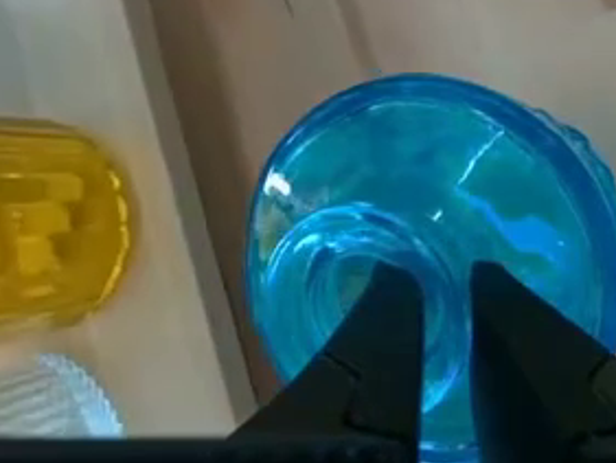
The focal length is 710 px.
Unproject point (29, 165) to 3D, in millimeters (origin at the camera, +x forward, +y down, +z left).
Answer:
(187, -17, 70)

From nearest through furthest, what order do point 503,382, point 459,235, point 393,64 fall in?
point 503,382, point 459,235, point 393,64

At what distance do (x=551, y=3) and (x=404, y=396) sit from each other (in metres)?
0.16

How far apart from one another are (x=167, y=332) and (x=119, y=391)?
0.03 metres

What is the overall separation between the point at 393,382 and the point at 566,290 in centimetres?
5.5

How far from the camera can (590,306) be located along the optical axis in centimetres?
11.2

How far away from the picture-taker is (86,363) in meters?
0.22

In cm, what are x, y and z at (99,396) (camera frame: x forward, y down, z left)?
(22.0, 4.8, 6.0)

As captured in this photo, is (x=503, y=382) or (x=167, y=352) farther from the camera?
(x=167, y=352)

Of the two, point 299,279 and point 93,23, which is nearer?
point 299,279

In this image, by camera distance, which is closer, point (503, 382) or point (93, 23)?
point (503, 382)

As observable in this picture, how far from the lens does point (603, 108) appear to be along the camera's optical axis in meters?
0.19

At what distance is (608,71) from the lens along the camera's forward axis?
190mm

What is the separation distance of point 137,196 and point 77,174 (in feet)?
0.06

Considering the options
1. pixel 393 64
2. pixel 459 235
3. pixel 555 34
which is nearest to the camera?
pixel 459 235

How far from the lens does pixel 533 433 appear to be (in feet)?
0.22

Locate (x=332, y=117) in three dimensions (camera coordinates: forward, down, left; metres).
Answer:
(0.122, -0.020, -0.004)

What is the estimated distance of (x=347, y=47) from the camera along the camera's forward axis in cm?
22.5

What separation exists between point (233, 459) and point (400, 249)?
0.07 meters

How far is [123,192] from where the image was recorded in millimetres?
210

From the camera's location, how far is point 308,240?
115 mm

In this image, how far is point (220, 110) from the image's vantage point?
0.25 m
